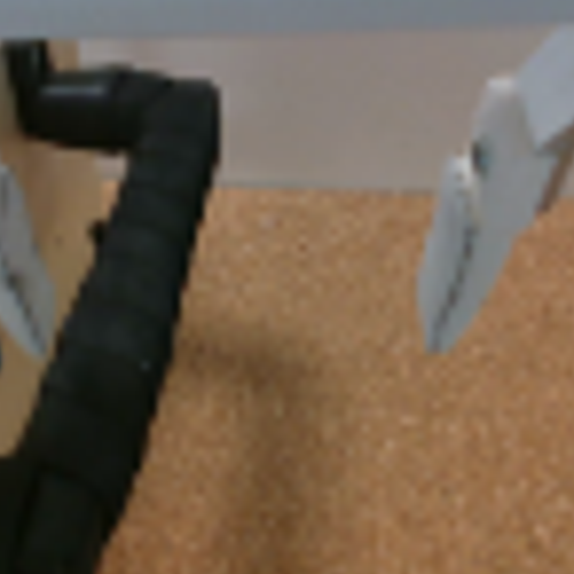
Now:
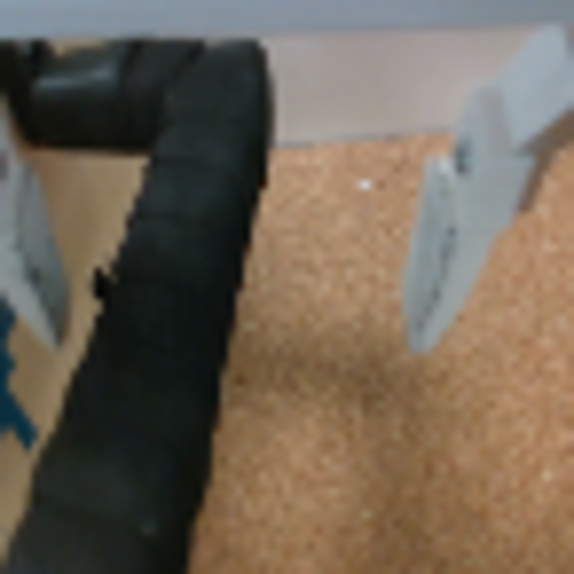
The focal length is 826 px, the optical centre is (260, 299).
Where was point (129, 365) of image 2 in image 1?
[128, 273]
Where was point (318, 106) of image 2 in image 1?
[233, 154]
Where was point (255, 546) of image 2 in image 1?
[157, 486]
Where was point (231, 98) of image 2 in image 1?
[196, 118]
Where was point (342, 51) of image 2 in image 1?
[258, 111]
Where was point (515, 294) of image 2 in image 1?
[377, 316]
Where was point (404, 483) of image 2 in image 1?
[281, 446]
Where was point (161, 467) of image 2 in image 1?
[151, 333]
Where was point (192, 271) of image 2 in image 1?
[170, 223]
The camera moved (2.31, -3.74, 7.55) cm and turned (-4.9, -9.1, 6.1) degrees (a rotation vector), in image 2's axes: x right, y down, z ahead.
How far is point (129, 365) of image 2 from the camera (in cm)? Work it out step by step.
In image 1: (128, 273)
Lens distortion: small
With the camera's turn undone = (128, 273) rotated by (4.9, 9.1, -6.1) degrees = (254, 210)
Parallax in y = 210 − 365 = -155 px
Pixels from centre = 210 − 299 = -89 px
Depth = (focal length × move down − pixels from centre × move ahead) / parallax = (826 × (-3.74) − (-89) × 7.55) / (-155) = (-3089.24 − (-671.95)) / (-155) = -2417.29 / (-155) = 15.6 cm
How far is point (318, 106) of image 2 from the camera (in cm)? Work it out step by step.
In image 1: (233, 154)
Lens distortion: small
With the camera's turn undone = (233, 154) rotated by (4.9, 9.1, -6.1) degrees = (346, 75)
Parallax in y = 75 − 106 = -31 px
Pixels from centre = 75 − 299 = -224 px
Depth = (focal length × move down − pixels from centre × move ahead) / parallax = (826 × (-3.74) − (-224) × 7.55) / (-31) = (-3089.24 − (-1691.2)) / (-31) = -1398.04 / (-31) = 45.1 cm
